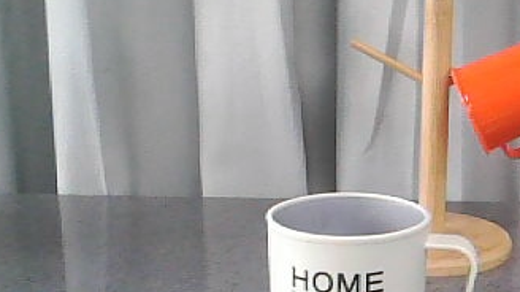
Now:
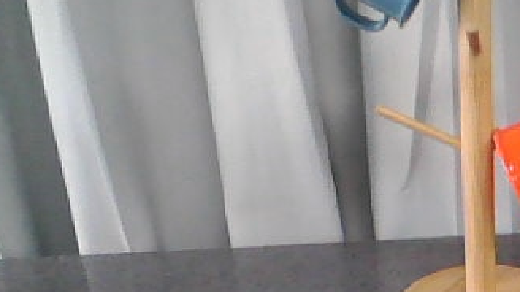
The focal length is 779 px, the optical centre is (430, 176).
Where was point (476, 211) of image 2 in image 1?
[431, 137]
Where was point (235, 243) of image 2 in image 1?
[206, 193]
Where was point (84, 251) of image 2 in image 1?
[62, 190]
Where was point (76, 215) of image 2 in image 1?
[59, 155]
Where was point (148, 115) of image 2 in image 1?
[138, 67]
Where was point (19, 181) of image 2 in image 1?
[8, 123]
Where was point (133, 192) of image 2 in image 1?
[116, 138]
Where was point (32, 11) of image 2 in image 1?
out of view
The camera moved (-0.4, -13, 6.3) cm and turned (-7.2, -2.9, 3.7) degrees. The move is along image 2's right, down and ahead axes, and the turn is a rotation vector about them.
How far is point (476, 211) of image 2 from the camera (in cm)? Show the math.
In image 1: (431, 137)
Lens distortion: small
Without the rotation = (431, 137) rotated by (7.2, 2.9, -3.7) degrees = (465, 36)
Parallax in y = 36 - 211 = -175 px
Pixels from centre = 36 - 176 = -140 px
Depth = (focal length · move down - pixels from centre · move ahead) / parallax = (779 · (-13) - (-140) · 6.3) / (-175) = (-10127 - (-882)) / (-175) = -9245 / (-175) = 52.8 cm
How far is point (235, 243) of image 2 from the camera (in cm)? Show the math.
In image 1: (206, 193)
Lens distortion: small
Without the rotation = (206, 193) rotated by (7.2, 2.9, -3.7) degrees = (246, 108)
Parallax in y = 108 - 243 = -135 px
Pixels from centre = 108 - 176 = -68 px
Depth = (focal length · move down - pixels from centre · move ahead) / parallax = (779 · (-13) - (-68) · 6.3) / (-135) = (-10127 - (-428.4)) / (-135) = -9698.6 / (-135) = 71.8 cm
